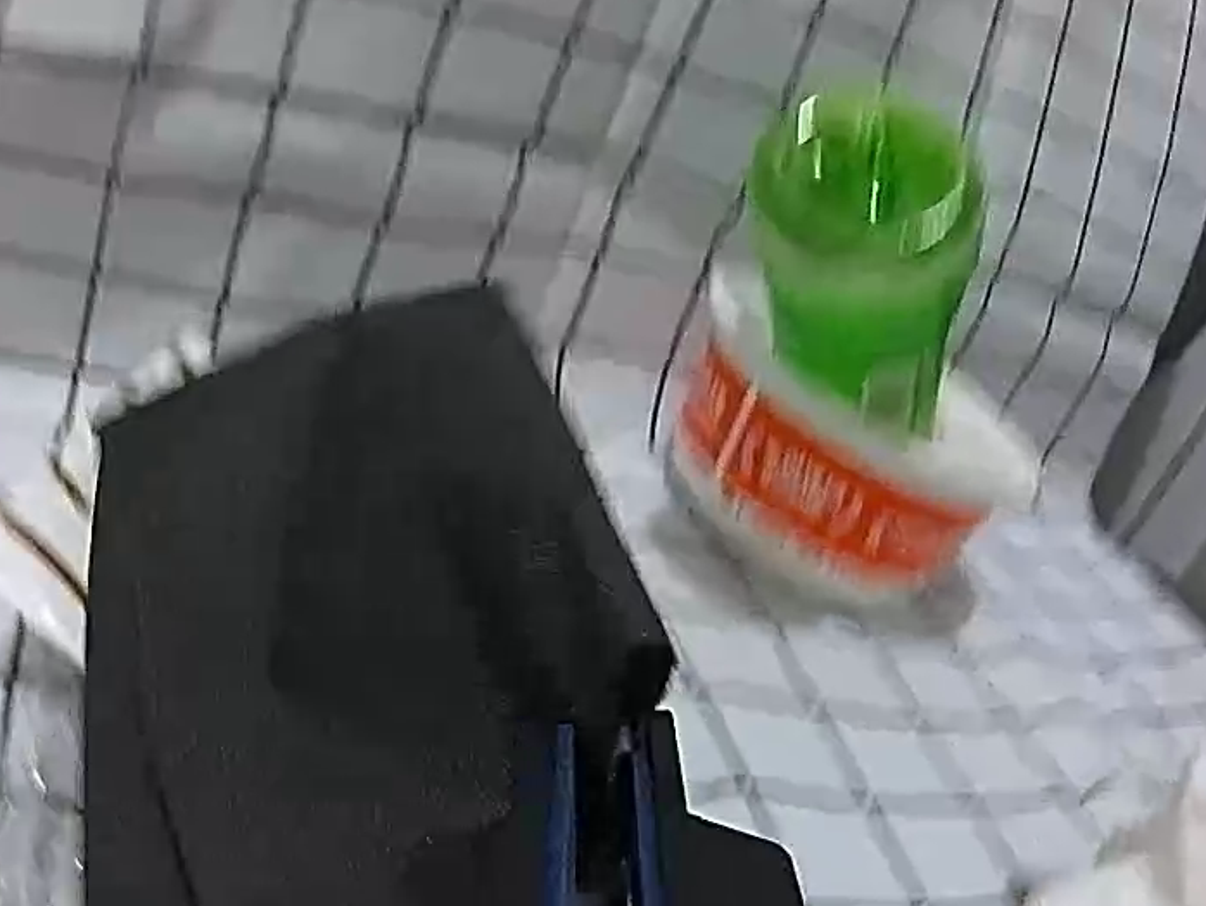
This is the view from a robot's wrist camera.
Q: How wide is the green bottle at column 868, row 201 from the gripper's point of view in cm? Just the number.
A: 6.0
